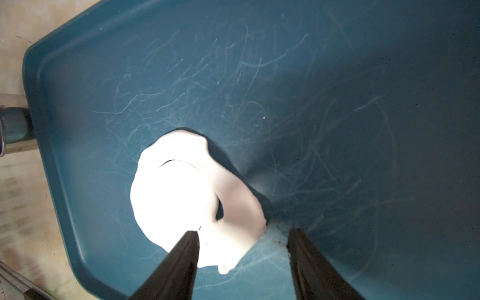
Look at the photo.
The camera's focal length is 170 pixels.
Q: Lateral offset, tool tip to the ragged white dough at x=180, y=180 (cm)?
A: Probably 4.6 cm left.
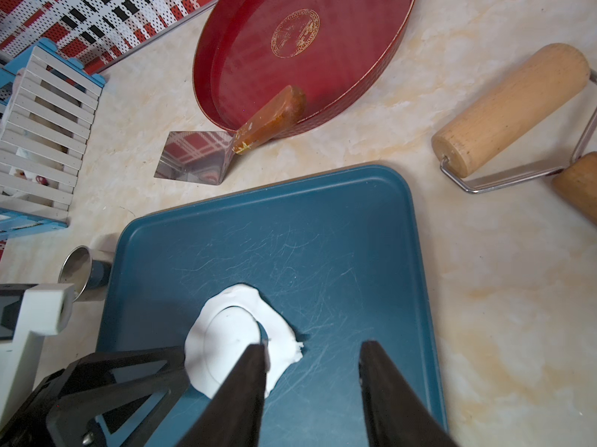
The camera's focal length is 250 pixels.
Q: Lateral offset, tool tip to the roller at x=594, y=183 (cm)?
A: Probably 16.8 cm right.
